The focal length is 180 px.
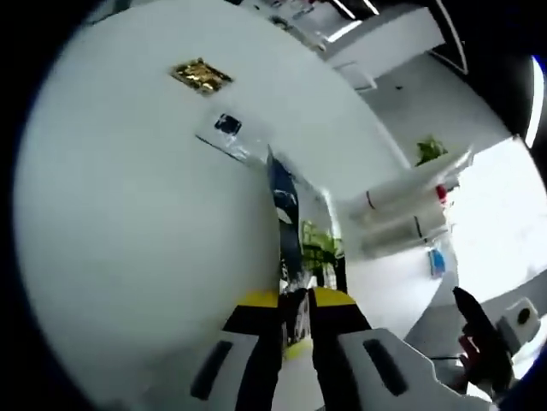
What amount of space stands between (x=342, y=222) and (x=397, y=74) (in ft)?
11.371

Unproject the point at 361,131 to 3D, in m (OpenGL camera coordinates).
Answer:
(0.216, 0.242, -0.487)

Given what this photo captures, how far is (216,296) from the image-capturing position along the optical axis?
9.7 centimetres

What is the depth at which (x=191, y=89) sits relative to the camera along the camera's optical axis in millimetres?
132

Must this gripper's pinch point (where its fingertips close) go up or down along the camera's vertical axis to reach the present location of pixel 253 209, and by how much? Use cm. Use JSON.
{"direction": "up", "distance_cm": 5.1}

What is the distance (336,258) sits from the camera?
0.171 meters

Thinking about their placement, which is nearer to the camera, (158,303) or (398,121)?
(158,303)

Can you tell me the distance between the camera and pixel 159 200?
0.092 metres

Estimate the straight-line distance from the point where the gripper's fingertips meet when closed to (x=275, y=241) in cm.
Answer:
3.3

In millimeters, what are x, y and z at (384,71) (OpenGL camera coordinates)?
(1375, 2059, -1822)

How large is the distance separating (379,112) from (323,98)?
2.836 metres

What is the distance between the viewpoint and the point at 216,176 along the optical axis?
127mm

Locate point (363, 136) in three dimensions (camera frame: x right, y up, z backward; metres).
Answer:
(0.212, 0.216, -0.470)

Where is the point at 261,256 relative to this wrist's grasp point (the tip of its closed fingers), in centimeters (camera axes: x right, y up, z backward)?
(-2.0, 1.7, -0.5)

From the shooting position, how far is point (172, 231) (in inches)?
3.67

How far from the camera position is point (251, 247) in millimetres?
127

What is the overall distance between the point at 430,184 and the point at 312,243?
6.22 inches

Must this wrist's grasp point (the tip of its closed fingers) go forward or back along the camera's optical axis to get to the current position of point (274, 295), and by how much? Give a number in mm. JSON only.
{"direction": "back", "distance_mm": 28}

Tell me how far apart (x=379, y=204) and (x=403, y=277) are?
22.9cm

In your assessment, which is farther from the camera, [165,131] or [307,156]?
[307,156]

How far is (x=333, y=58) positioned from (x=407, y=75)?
1389 mm

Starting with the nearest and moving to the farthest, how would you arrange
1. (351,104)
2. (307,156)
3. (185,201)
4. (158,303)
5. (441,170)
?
(158,303)
(185,201)
(441,170)
(307,156)
(351,104)

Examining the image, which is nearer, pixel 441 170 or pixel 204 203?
pixel 204 203

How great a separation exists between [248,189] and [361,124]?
55.1 centimetres

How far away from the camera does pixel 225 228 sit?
4.67 inches

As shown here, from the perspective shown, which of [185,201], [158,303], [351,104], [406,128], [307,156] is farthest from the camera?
[406,128]

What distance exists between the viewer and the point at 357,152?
0.363 meters
